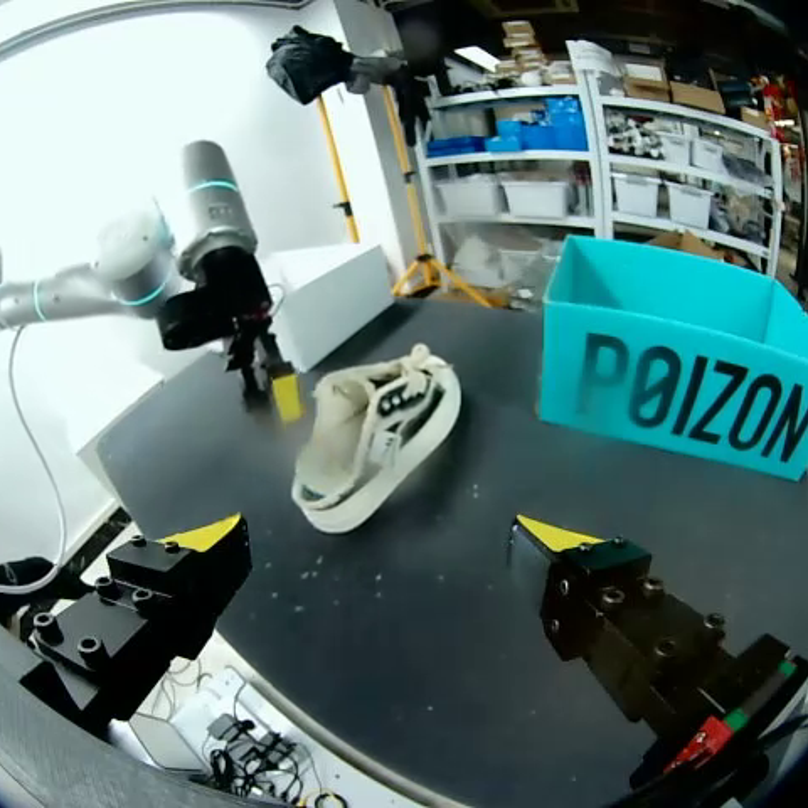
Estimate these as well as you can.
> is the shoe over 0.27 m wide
No
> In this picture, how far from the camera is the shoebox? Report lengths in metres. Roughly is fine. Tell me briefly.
About 0.26 m from the camera.
